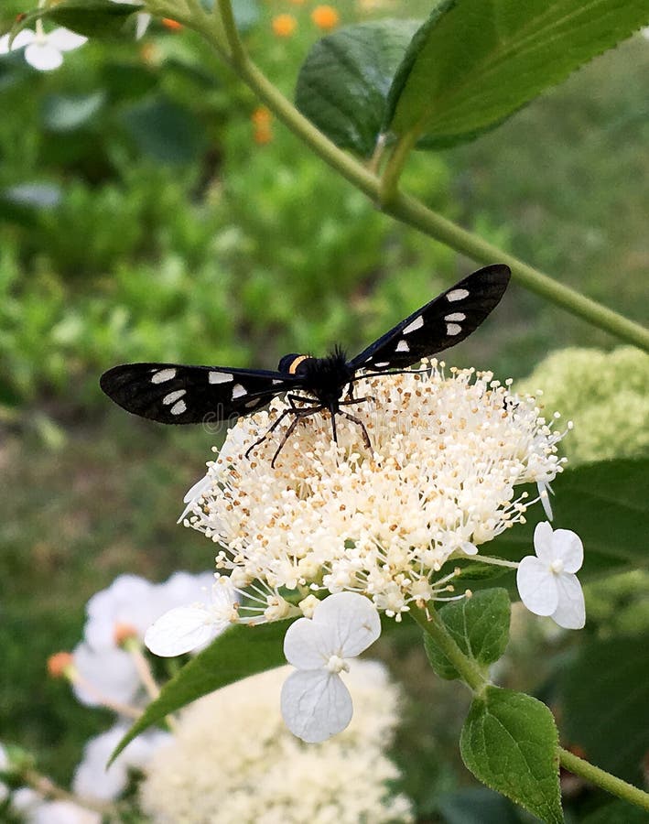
Need depth of the black butterfly at (306, 371) from the camera. (in cm)
=> 15.8 cm
Need depth of the tiny white floret at (325, 662) from the camera. (in cm)
=> 13.6 cm
Need depth of the green leaf at (215, 670) from the camera. (in cm)
=> 15.8 cm
Need depth of pixel (586, 37) from the camera. (in cm)
=> 16.2 cm
Need depth of pixel (476, 30) from the camera. (in cm)
=> 15.8 cm
